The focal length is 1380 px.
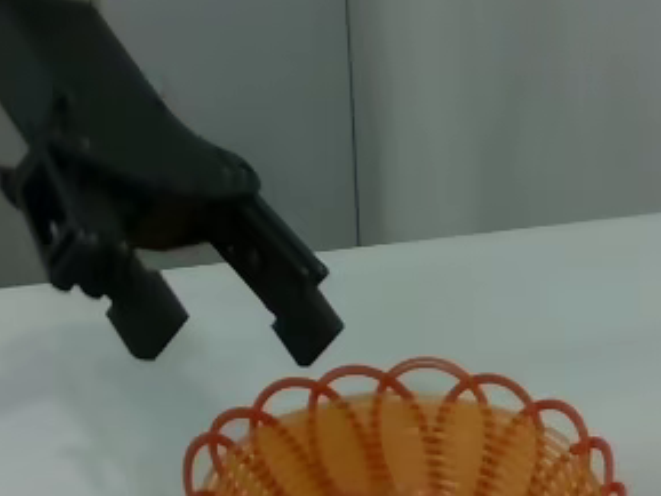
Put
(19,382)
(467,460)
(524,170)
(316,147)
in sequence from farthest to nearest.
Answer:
(316,147), (524,170), (19,382), (467,460)

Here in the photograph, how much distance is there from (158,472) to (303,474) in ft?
0.287

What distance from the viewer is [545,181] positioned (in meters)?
1.421

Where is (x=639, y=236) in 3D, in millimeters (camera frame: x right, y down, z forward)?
(184, -7, 827)

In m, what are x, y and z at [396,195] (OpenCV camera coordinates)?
(0.090, -0.071, 1.890)

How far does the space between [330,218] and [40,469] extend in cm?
151.9

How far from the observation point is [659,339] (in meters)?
0.671

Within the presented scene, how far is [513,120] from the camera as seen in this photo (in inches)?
58.27

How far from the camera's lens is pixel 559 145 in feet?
4.508

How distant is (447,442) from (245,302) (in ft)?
0.840

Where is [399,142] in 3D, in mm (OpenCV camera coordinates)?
(91, -139, 1853)

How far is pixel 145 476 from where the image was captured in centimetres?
55.4

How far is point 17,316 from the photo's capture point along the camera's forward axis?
2.392 feet

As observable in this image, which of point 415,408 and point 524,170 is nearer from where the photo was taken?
point 415,408

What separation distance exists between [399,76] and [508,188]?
1.185ft

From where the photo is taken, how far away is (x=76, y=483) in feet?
1.801

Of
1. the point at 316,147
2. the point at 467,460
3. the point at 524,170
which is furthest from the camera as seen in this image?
the point at 316,147

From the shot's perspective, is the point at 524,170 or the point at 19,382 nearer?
the point at 19,382

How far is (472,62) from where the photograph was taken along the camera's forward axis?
1.567m

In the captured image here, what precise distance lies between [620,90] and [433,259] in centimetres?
50.8

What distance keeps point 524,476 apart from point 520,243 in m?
0.347

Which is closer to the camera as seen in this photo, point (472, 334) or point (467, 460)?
point (467, 460)

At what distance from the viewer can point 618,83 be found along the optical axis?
1.243 meters
